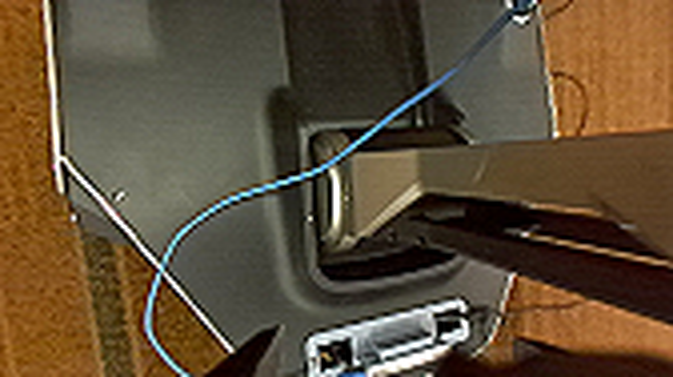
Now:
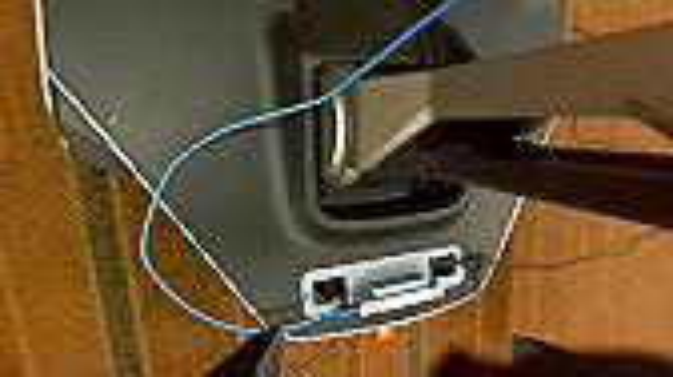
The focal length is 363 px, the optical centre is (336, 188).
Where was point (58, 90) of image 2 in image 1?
[70, 174]
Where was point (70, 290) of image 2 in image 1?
[72, 360]
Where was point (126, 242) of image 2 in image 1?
[130, 306]
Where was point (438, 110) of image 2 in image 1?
[426, 185]
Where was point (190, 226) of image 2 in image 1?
[194, 297]
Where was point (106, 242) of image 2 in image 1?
[109, 307]
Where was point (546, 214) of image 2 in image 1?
hidden
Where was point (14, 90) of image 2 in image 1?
[23, 162]
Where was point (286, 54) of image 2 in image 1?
[283, 126]
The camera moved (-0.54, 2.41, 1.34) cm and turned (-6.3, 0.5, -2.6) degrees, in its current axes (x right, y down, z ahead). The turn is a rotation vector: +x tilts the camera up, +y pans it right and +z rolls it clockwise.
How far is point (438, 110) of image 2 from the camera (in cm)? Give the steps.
In image 1: (426, 185)
Lens distortion: small
Without the rotation = (426, 185) rotated by (6.3, -0.5, 2.6) degrees = (424, 149)
Disparity in y = 149 - 110 = 39 px
Pixels from centre = 149 - 188 = -39 px
Depth = (focal length * move down - pixels from centre * move ahead) / disparity = (363 * 2.41 - (-39) * 1.34) / 39 = (874.83 - (-52.26)) / 39 = 927.09 / 39 = 23.8 cm
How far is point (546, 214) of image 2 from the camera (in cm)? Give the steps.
In image 1: hidden, so can't triangulate
Depth by eye ≈ 108.6 cm
